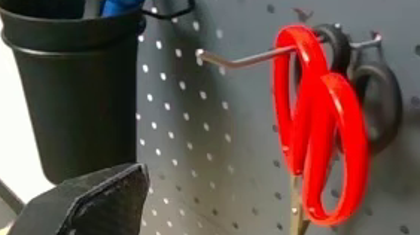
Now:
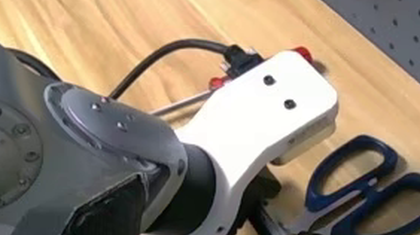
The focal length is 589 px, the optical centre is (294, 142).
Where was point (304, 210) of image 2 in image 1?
out of view
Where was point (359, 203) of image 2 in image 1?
out of view
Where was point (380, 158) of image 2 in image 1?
out of view
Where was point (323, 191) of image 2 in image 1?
out of view
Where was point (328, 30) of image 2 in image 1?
out of view
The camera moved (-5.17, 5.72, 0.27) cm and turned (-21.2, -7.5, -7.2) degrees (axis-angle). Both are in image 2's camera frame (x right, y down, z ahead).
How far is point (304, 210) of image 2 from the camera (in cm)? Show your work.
Match in image 1: out of view, so can't triangulate
Depth by eye ≈ 38.9 cm
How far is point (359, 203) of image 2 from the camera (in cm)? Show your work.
Match in image 1: out of view, so can't triangulate
Depth by eye ≈ 39.3 cm
